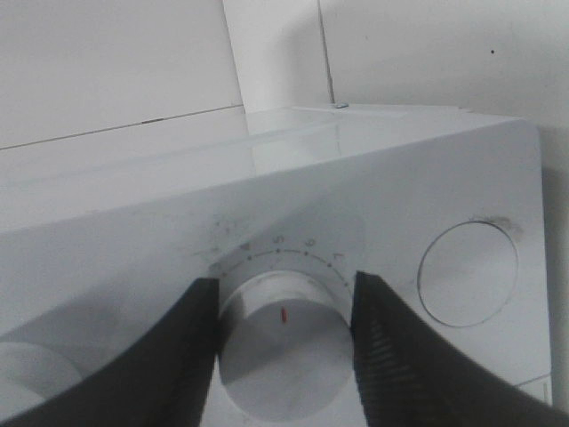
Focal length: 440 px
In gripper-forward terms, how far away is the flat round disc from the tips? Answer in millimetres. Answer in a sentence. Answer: For the fingertips to be even with the flat round disc, the arm must advance 20 millimeters.
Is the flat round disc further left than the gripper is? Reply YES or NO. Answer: NO
